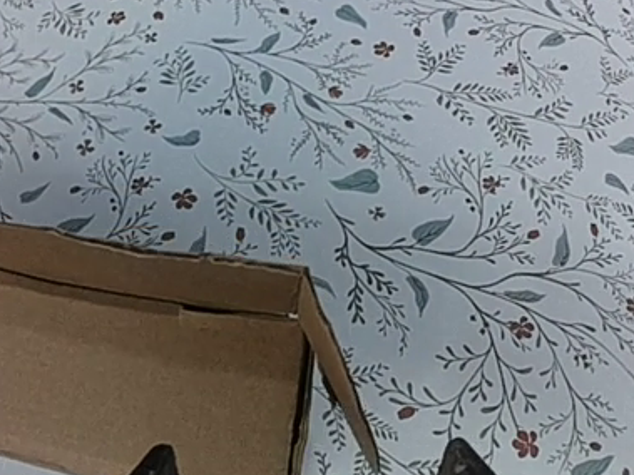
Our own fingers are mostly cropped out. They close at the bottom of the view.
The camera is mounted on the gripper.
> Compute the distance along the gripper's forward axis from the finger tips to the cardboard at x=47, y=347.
5.9 cm
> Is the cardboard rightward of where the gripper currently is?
No
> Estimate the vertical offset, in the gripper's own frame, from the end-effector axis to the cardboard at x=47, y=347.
Down 2.7 cm
